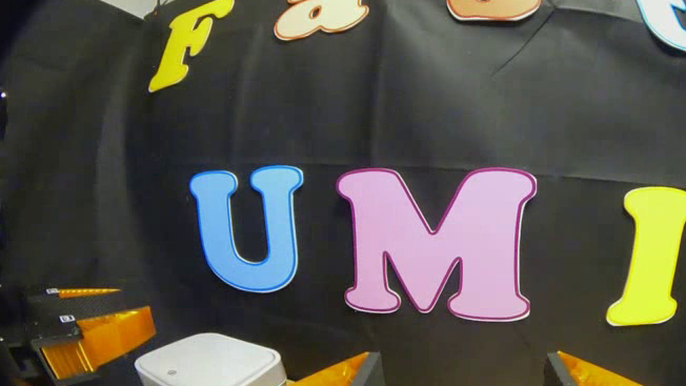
<question>Check if point (183, 237) is closer to camera than point (568, 206).</question>
<answer>nope</answer>
<question>Depth to point (482, 359), please.</question>
<answer>59.7 centimetres</answer>
<question>Tell me how far into the scene point (358, 22) sits, measured from the camera.</question>
<answer>76.1 centimetres</answer>
